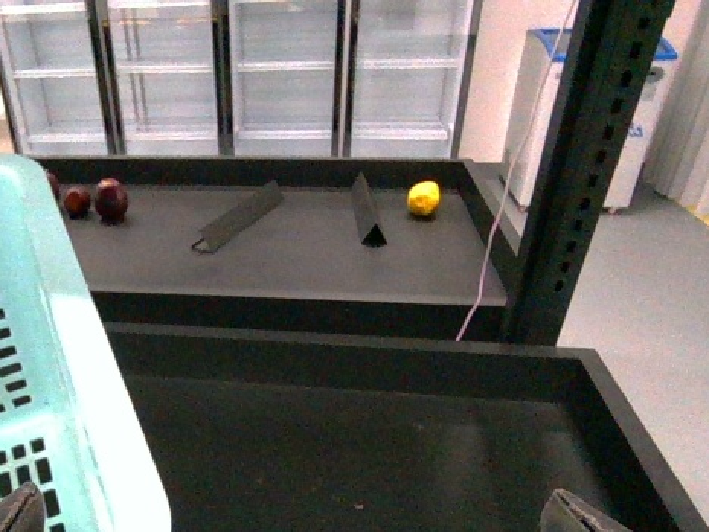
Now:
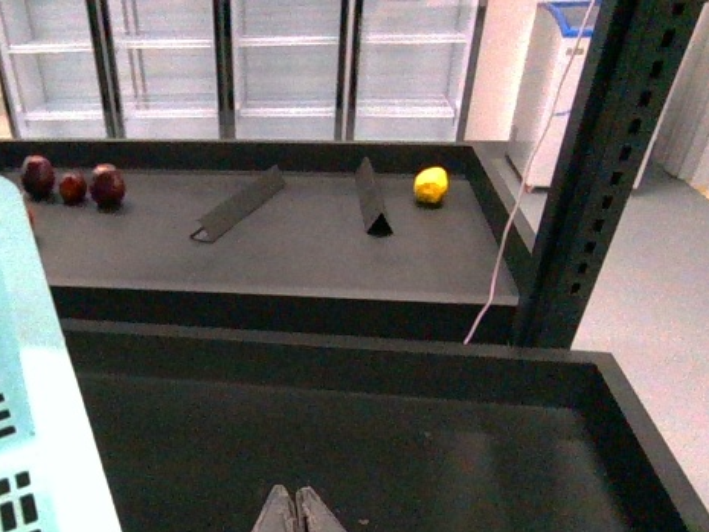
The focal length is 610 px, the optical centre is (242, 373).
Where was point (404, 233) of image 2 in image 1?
[398, 243]
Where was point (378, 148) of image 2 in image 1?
[373, 164]
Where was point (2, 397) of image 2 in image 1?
[20, 366]
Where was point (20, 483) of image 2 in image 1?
[35, 449]
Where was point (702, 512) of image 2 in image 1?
[678, 490]
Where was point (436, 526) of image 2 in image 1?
[428, 510]
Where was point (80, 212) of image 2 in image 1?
[84, 224]
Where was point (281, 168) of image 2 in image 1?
[279, 183]
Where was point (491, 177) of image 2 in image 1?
[481, 190]
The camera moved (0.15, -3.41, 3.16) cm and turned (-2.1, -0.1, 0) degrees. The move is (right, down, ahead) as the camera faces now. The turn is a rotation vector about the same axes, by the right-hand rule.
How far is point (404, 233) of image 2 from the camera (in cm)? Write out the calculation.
Same point in image 1: (398, 243)
Lens distortion: small
With the camera's turn undone = (398, 243) rotated by (2.1, 0.1, 0) degrees = (400, 219)
Parallax in y = 219 - 233 = -14 px
Pixels from centre = 219 - 373 = -154 px
Depth = (focal length * move down - pixels from centre * move ahead) / parallax = (610 * (-3.41) - (-154) * 3.16) / (-14) = (-2080.1 - (-486.64)) / (-14) = -1593.46 / (-14) = 113.8 cm
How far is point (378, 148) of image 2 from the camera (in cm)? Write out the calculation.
Same point in image 1: (373, 164)
Lens distortion: small
With the camera's turn undone = (373, 164) rotated by (2.1, 0.1, 0) degrees = (376, 139)
Parallax in y = 139 - 148 = -9 px, too small to triangulate
Depth by eye ≈ 138.9 cm
